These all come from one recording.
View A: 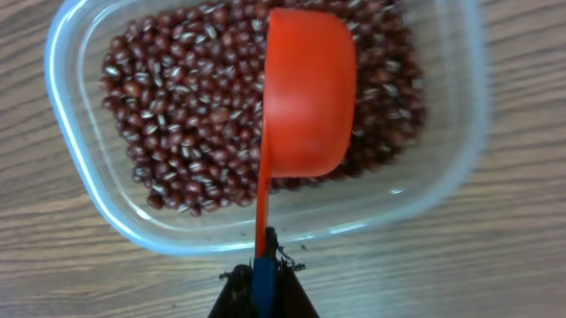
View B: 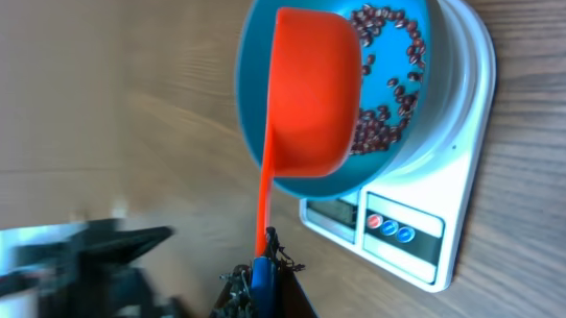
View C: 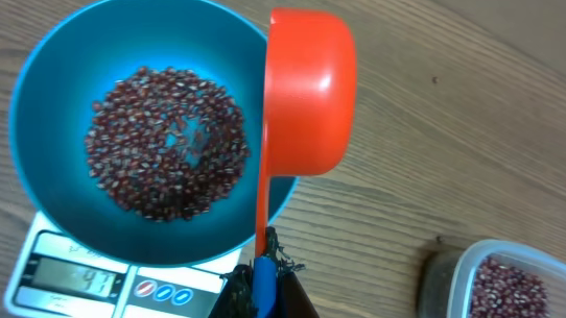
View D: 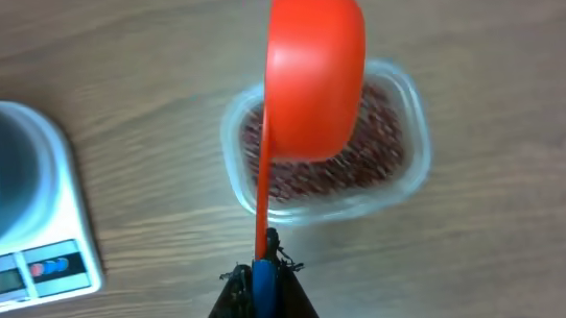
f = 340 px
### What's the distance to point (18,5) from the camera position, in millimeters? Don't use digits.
three hundred sixty-three millimetres

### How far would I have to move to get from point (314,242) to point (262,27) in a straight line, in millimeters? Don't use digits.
two hundred twenty-two millimetres

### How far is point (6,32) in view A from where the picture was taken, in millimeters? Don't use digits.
one hundred ninety-seven millimetres

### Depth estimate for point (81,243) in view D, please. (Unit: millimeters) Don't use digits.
three hundred forty-one millimetres

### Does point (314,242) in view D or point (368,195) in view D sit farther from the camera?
point (314,242) in view D

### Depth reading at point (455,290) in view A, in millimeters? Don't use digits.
two hundred eighteen millimetres

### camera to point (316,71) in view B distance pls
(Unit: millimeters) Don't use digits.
one hundred one millimetres

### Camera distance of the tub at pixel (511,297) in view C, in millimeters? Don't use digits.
three hundred forty-six millimetres

